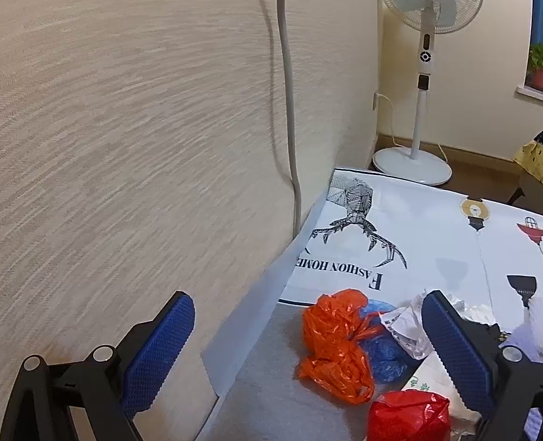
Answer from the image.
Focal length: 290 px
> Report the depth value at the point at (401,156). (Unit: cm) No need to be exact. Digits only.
131
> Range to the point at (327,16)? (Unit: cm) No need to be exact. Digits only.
35
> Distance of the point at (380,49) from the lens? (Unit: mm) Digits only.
1128
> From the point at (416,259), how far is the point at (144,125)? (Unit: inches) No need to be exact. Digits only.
16
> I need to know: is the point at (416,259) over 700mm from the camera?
No
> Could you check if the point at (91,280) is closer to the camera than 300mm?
Yes
